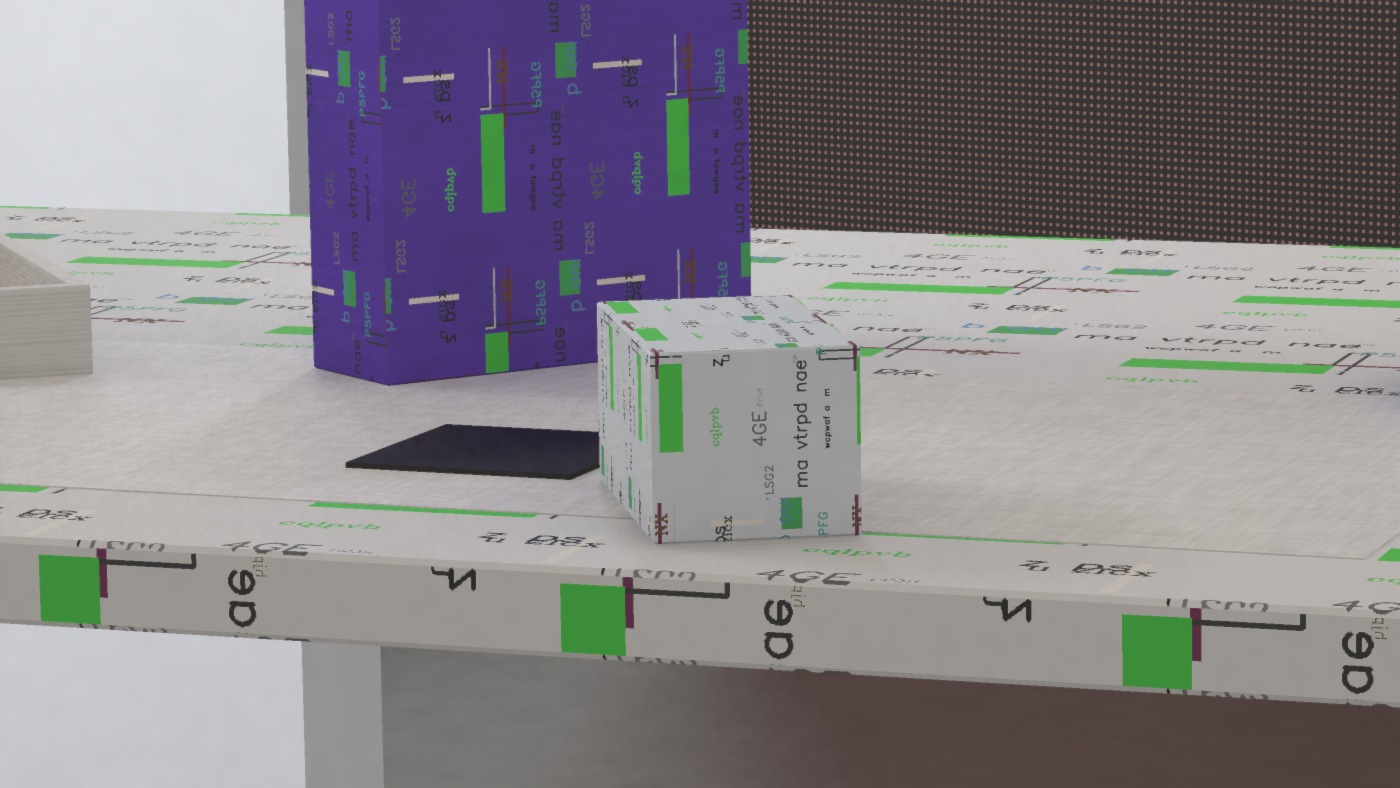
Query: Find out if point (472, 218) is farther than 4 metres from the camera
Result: no
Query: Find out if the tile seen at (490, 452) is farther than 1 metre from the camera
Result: yes
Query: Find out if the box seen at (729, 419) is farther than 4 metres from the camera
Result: no
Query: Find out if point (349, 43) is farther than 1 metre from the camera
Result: yes
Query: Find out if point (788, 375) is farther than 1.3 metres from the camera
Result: yes
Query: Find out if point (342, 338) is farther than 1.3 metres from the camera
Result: yes
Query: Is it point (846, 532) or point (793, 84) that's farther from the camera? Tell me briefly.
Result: Point (793, 84).
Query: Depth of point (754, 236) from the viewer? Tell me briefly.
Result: Somewhere near 2.45 metres.
